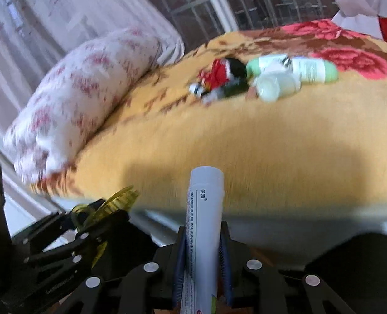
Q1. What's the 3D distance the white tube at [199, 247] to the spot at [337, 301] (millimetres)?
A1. They're about 75 millimetres apart.

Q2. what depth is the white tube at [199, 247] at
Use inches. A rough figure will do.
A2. Maybe 4 inches.

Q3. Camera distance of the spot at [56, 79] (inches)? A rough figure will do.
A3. Estimated at 16 inches.

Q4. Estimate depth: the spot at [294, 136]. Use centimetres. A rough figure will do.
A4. I'd estimate 16 centimetres.

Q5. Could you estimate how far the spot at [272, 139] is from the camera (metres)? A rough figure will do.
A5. About 0.17 metres from the camera.

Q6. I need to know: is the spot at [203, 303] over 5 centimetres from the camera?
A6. Yes

